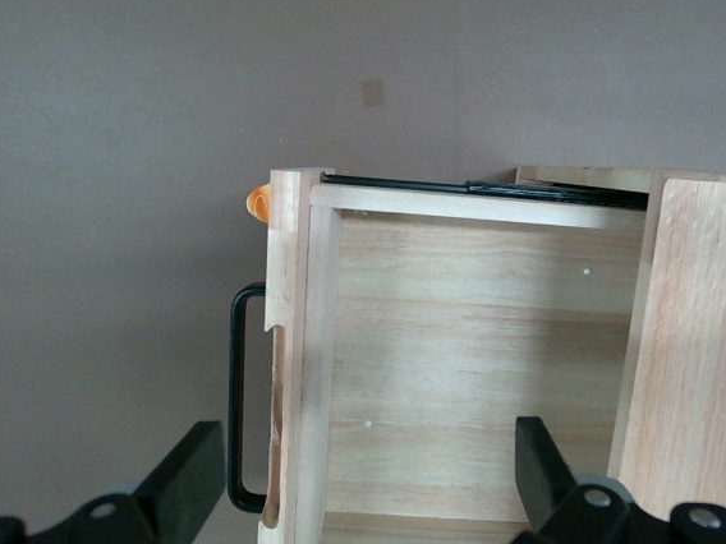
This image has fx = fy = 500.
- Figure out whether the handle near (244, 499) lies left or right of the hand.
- Should be left.
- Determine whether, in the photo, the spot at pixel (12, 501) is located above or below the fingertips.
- The spot at pixel (12, 501) appears below the fingertips in the photo.
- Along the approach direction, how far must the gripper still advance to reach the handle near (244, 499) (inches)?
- Around 6.6 inches forward.
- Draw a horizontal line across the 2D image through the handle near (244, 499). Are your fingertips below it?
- No.
